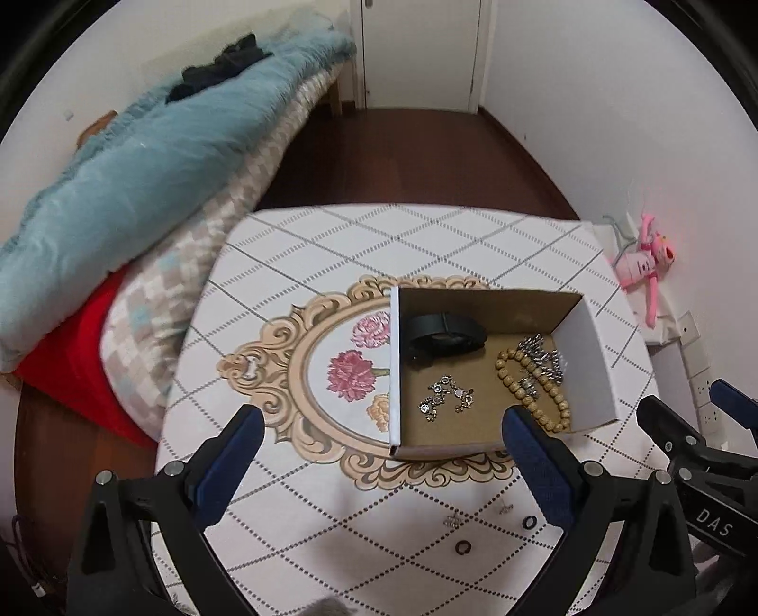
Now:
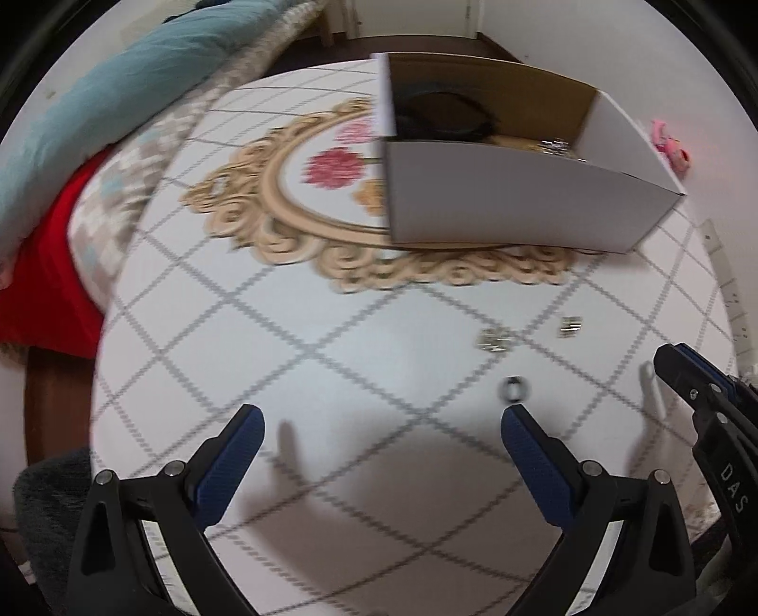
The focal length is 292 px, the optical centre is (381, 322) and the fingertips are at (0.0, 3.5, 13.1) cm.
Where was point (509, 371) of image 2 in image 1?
[462, 536]
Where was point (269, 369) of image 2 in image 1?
[313, 532]
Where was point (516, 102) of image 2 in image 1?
[507, 314]
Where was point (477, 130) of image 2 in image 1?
[469, 344]
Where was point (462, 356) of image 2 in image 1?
[433, 529]
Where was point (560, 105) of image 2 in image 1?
[546, 311]
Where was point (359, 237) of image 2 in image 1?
[371, 448]
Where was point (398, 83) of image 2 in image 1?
[407, 311]
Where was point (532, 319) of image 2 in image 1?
[483, 505]
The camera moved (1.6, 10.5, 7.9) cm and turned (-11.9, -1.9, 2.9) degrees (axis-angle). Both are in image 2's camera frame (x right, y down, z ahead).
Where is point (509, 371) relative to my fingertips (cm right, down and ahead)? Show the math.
In image 1: (462, 536)
Lens distortion: too large to triangulate
Depth ≈ 13.4 cm
Right of the camera ≈ 6.4 cm
Down from the camera ≈ 2.5 cm
Offset = (right, down, depth) - fingertips = (6.4, 2.5, 13.4) - (0.0, 3.5, 13.1) = (6.4, -1.0, 0.3) cm
If I closed now, would that point be between the fingertips? no
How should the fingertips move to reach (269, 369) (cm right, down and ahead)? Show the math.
In image 1: (313, 532)
Lens distortion: too large to triangulate
Depth ≈ 14.1 cm
Right of the camera ≈ -5.7 cm
Down from the camera ≈ 2.4 cm
Offset = (right, down, depth) - fingertips = (-5.7, 2.4, 14.1) - (0.0, 3.5, 13.1) = (-5.7, -1.1, 1.0) cm
If I closed now, would that point be between the fingertips? no
